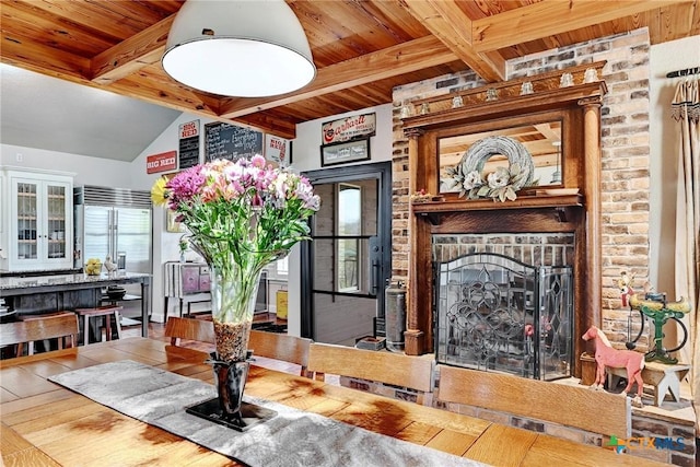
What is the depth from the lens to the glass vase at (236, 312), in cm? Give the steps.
Opposite edges: (236, 264), (219, 360)
Real span parallel to the image plane ≈ 26.1 cm
Apparent span = √((236 - 219)² + (360 - 264)²) = 97 px
Focal length ≈ 440 px
Distance = focal length × real span / apparent span = 440 × 26.1 / 97 = 118.4 cm
